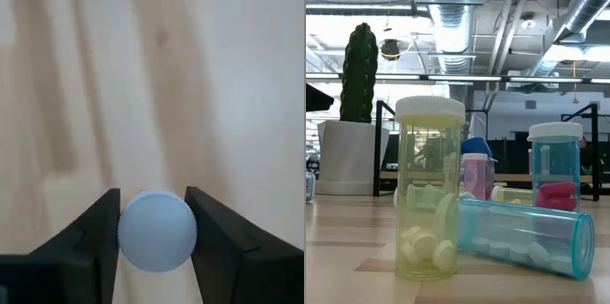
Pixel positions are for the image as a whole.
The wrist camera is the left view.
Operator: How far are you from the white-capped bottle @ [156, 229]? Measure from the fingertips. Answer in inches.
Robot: The fingertips are 0.9 in from the white-capped bottle @ [156, 229].
